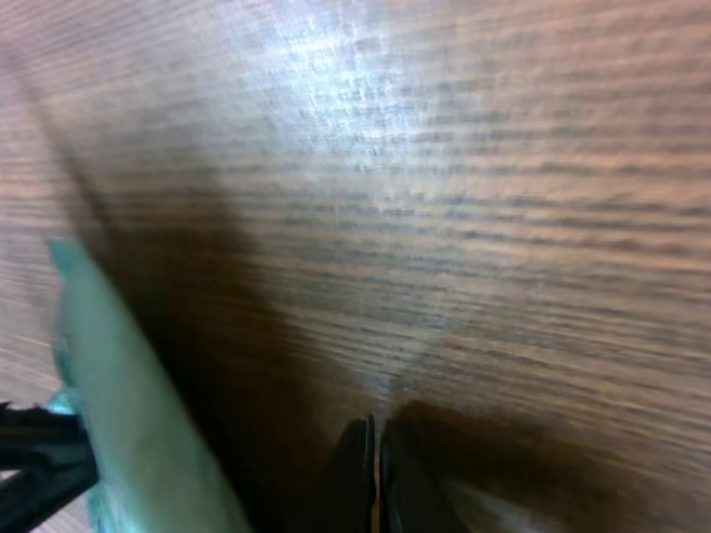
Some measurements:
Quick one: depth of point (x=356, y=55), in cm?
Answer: It's roughly 9.0 centimeters from the lens.
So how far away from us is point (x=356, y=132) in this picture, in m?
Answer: I'd say 0.093 meters.
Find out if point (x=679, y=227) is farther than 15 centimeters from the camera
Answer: no
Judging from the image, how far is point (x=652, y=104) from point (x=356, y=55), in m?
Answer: Around 0.051 meters.
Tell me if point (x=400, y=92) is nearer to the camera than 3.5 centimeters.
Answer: no
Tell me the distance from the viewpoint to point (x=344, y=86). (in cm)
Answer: Roughly 9.2 centimeters from the viewpoint.
